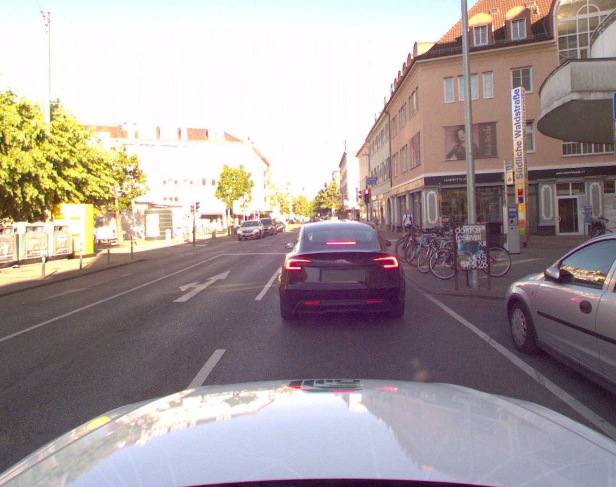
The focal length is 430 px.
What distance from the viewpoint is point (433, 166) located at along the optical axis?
87.6ft

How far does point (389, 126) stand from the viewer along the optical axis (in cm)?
3900

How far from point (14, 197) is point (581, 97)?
19.3 meters

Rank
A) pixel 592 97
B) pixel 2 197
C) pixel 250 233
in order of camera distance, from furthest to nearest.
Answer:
pixel 250 233 > pixel 2 197 > pixel 592 97

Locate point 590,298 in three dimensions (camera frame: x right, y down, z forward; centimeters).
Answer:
(226, 43, 346)

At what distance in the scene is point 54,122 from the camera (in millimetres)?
19739

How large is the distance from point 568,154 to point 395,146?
48.7ft

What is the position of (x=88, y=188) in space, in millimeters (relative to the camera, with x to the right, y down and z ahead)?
(-10440, -2625, 20874)

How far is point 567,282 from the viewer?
386 centimetres

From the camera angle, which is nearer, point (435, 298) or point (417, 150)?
point (435, 298)

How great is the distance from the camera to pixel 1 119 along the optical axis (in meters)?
16.3

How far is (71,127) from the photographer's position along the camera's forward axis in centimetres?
2095

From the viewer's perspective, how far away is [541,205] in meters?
24.5

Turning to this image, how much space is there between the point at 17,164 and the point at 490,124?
23.9 meters

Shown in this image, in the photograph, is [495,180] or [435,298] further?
[495,180]

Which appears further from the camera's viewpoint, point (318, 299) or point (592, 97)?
point (592, 97)

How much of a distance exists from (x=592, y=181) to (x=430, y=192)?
344 inches

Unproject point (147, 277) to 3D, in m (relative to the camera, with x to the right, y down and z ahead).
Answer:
(-4.58, 0.93, 12.68)

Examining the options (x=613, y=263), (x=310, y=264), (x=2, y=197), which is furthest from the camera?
(x=2, y=197)

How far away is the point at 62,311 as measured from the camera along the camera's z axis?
26.4ft

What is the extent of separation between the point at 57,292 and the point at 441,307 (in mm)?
9114

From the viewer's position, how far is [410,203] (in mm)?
32018

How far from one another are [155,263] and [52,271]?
3427 mm
